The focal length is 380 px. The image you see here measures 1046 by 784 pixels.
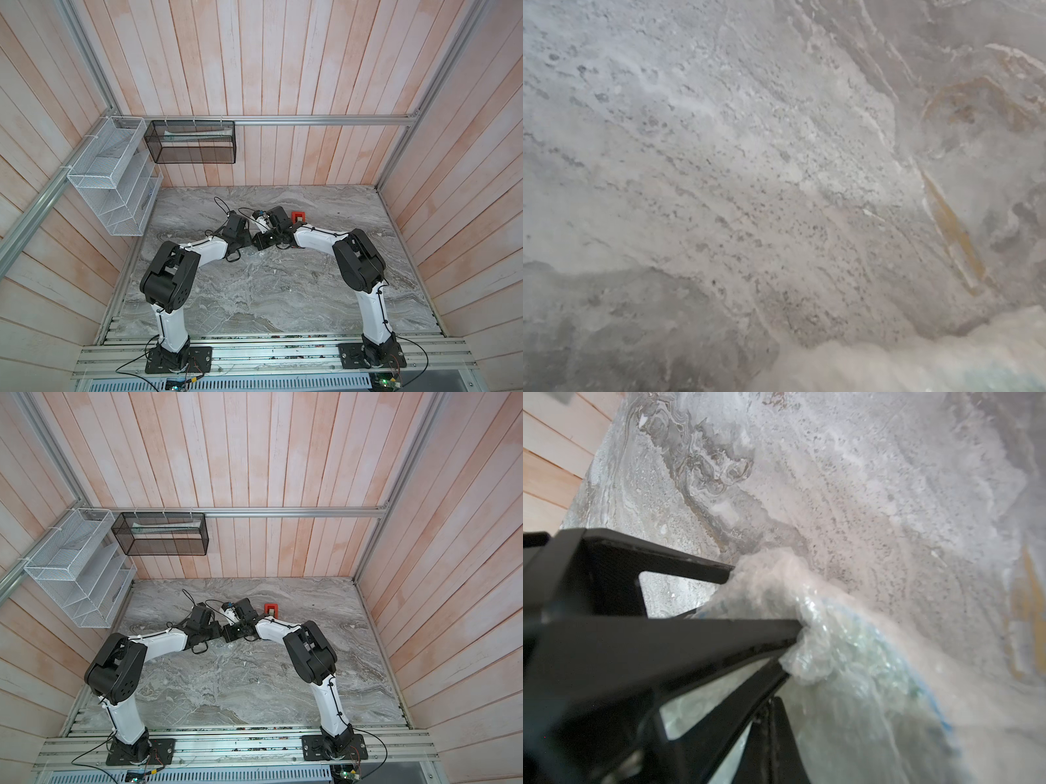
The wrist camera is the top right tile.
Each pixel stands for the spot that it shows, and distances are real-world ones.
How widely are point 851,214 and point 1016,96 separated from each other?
10.5 cm

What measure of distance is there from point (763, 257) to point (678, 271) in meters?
0.028

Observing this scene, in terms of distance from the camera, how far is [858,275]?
138 millimetres

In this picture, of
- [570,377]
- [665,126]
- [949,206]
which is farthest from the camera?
[949,206]

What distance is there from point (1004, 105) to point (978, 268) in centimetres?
7.4

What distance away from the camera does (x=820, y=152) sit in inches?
5.64

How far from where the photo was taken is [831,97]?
14.9 cm

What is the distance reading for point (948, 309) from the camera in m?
0.146

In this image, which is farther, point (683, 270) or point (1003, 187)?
point (1003, 187)

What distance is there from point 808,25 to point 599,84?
0.079 meters

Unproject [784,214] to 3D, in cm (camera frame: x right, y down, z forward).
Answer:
(0.0, 0.7, 13.4)

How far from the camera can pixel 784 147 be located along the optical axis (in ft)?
0.457

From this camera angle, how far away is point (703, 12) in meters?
0.141

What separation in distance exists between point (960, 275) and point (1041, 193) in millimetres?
61

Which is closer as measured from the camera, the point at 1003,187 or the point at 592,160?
the point at 592,160

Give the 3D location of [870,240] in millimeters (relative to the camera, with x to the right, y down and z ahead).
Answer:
(32, 16, 142)

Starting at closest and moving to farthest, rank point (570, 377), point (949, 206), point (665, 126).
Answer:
point (570, 377)
point (665, 126)
point (949, 206)

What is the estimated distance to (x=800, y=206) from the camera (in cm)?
13.7

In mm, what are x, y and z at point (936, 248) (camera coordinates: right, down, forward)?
(61, 20, 150)

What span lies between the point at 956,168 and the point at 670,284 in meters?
0.121

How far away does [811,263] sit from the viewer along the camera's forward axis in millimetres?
134

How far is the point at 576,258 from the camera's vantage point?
11.3cm

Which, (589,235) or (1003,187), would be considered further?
(1003,187)
